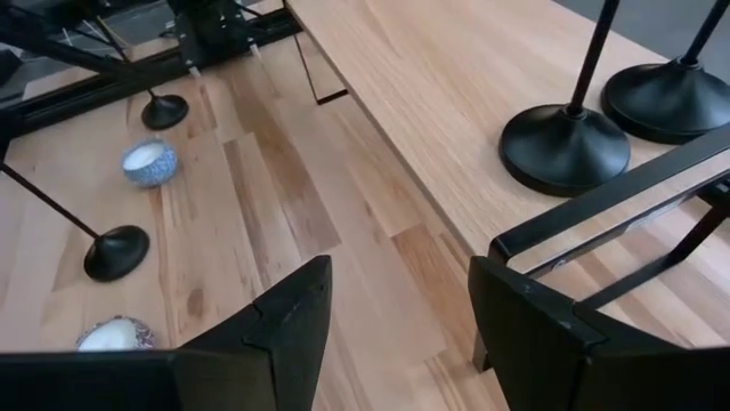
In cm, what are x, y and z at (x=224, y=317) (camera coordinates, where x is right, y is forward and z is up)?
(-14.1, 34.9, -10.7)

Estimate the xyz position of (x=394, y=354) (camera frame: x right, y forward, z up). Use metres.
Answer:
(0.018, 0.306, -0.124)

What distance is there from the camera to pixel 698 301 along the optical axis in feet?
0.964

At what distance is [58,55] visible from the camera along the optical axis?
537 millimetres

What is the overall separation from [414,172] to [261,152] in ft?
1.021

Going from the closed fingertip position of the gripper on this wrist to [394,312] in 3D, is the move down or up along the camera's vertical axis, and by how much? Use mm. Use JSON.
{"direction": "down", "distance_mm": 76}

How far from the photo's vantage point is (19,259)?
16.90 inches

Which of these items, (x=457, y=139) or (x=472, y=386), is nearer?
(x=457, y=139)

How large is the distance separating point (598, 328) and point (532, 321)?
0.012m

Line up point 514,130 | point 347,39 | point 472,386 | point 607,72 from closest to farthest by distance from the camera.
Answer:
point 514,130 < point 607,72 < point 472,386 < point 347,39

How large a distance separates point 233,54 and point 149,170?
28.5cm

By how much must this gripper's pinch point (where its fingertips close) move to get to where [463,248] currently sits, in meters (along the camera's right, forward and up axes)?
(0.038, 0.088, -0.004)

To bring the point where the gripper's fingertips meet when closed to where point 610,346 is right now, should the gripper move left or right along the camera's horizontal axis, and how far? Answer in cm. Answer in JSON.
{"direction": "right", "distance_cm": 2.7}

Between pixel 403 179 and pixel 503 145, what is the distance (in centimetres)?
20.6

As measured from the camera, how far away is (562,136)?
197 mm

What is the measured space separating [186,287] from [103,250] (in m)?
0.105

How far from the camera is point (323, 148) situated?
47.0cm

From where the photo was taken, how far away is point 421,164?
228 millimetres

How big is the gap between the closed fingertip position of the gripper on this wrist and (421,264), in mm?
249

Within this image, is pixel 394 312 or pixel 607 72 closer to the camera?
pixel 607 72

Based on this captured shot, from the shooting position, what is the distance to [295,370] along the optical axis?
0.230ft

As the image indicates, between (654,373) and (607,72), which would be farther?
(607,72)

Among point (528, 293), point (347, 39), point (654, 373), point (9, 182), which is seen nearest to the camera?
point (654, 373)

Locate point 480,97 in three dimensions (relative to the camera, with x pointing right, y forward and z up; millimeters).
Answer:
(76, 257, 75)

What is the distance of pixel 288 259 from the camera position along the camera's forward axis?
1.237 feet

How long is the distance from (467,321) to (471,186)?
0.496 ft

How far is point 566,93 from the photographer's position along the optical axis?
247mm
